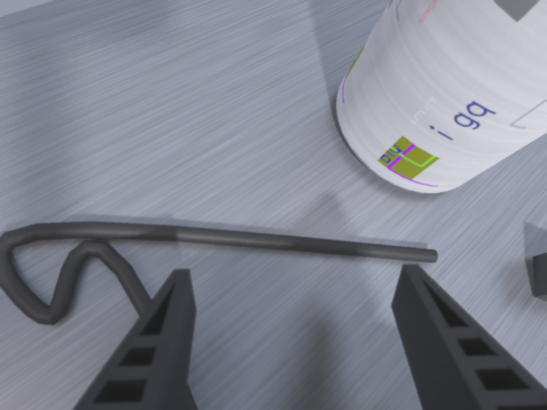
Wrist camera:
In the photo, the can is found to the right of the gripper.
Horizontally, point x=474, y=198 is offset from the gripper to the right.
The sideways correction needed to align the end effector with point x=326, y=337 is 0.5 inches right.
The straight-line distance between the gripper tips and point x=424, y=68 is 3.1 inches.
